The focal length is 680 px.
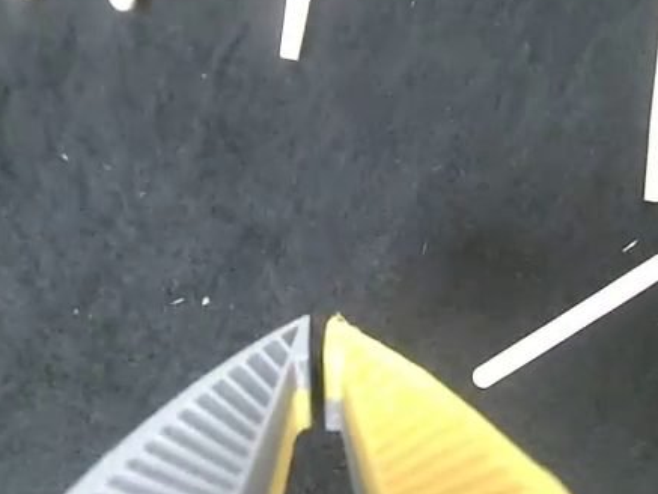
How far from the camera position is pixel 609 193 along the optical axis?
0.174 m

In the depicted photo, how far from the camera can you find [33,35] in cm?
17.0

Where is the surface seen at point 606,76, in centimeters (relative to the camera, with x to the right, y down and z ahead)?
(6.9, -4.3, 16.9)

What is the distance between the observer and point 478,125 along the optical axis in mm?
172

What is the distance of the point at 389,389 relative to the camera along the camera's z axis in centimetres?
11.4

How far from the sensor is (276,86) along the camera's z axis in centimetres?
17.1

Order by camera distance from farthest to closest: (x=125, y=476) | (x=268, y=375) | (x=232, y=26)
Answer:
(x=232, y=26)
(x=268, y=375)
(x=125, y=476)

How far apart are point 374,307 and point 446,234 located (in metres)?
0.027

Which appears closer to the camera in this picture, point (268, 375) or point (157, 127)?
point (268, 375)

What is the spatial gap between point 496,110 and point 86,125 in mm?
103

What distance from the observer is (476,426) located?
102 mm

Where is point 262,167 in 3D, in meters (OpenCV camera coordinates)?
(-0.017, -0.020, 0.175)

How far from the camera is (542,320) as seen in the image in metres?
0.182

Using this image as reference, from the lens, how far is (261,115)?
0.172m

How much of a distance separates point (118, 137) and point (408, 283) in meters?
0.083

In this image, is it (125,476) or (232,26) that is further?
(232,26)

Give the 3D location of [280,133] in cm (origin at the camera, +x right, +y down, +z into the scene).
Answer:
(-1.2, -2.9, 17.3)

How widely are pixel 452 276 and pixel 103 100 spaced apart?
0.100m

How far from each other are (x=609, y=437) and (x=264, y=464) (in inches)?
4.93

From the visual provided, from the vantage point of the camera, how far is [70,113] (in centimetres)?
17.4

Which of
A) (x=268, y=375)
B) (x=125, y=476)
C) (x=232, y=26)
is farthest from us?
(x=232, y=26)

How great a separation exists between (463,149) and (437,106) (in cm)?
1.3
